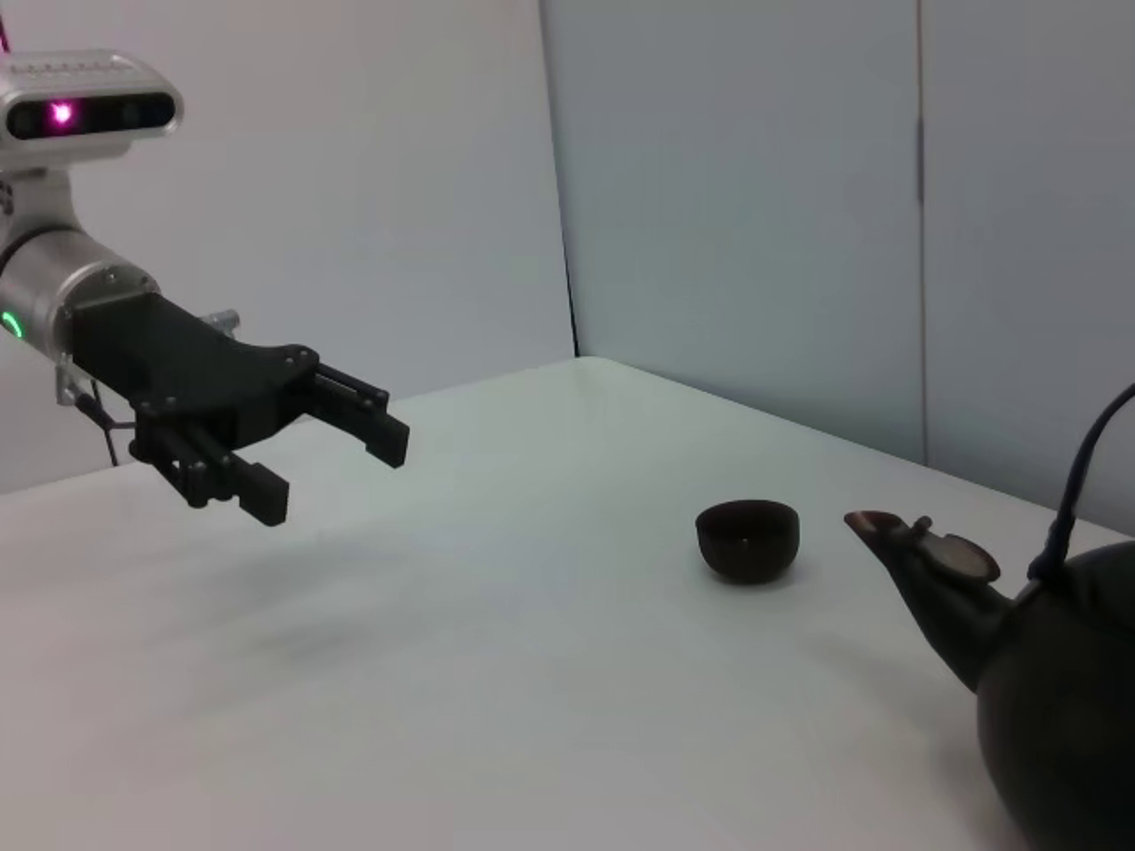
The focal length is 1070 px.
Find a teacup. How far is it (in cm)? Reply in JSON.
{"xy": [749, 538], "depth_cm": 53.0}
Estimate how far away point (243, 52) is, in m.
0.797
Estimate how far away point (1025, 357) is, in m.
0.595
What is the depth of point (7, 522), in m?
0.730
